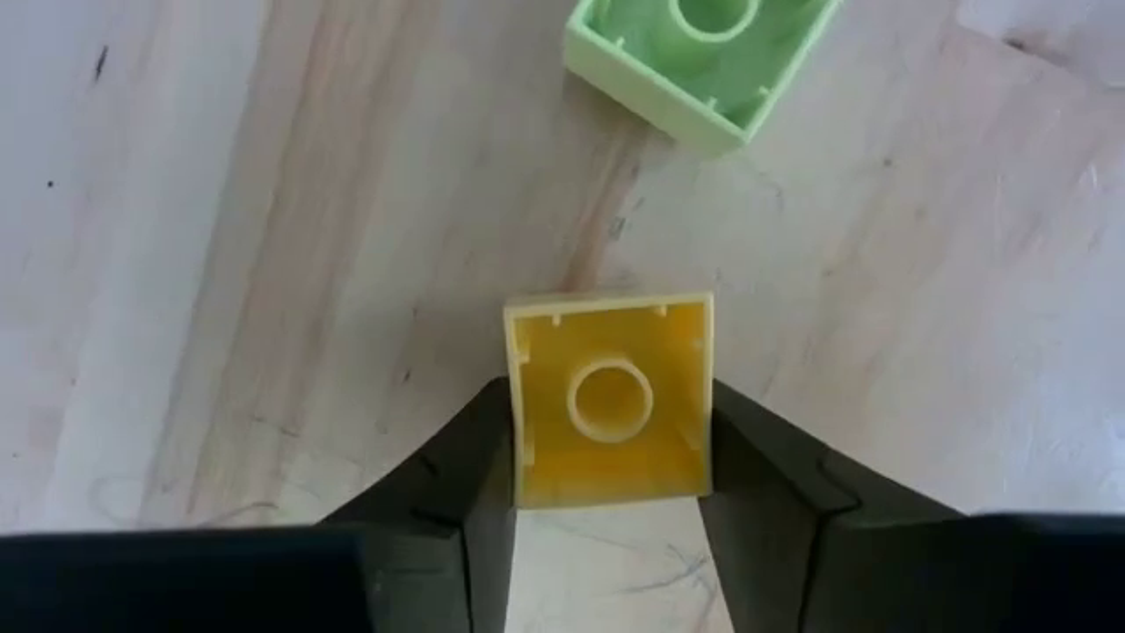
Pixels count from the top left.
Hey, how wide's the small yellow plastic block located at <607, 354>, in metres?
around 0.030 metres
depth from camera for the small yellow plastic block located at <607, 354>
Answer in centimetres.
around 8.7 centimetres
